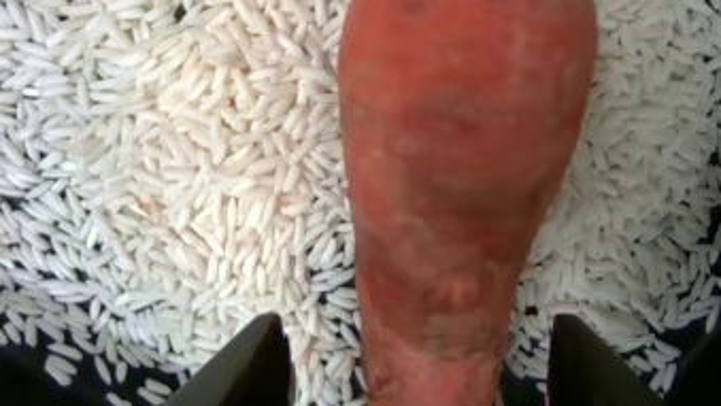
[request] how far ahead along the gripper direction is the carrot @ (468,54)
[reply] Looks like 1.7 centimetres.
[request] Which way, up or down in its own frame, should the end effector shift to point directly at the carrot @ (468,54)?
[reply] The gripper should go up.
